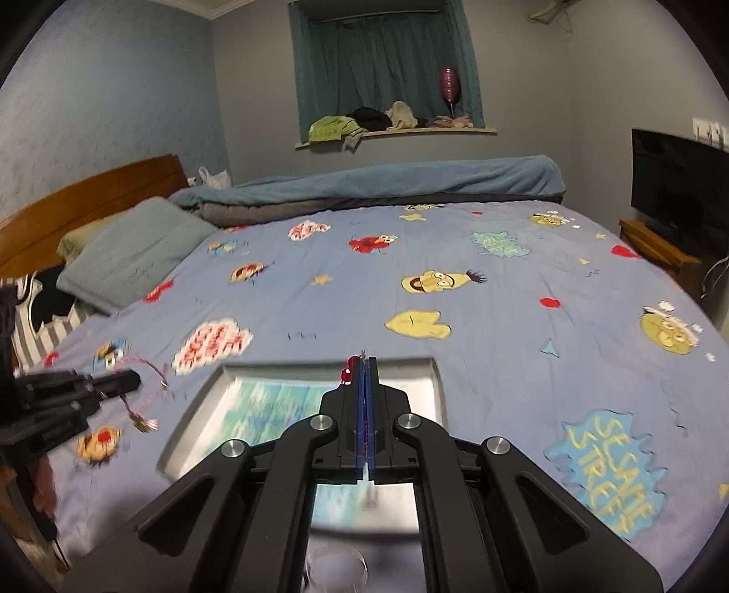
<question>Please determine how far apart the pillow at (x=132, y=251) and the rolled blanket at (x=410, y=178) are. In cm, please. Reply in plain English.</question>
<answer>A straight line from the pillow at (x=132, y=251) to the rolled blanket at (x=410, y=178) would be 111.4cm long.</answer>
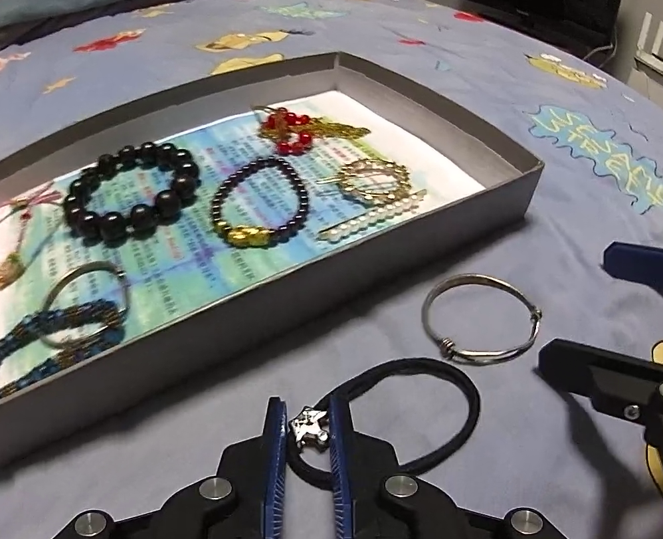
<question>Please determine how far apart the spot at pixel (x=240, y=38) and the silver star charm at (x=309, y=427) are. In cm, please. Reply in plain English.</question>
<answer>A straight line from the spot at pixel (x=240, y=38) to the silver star charm at (x=309, y=427) would be 51.8cm long.</answer>
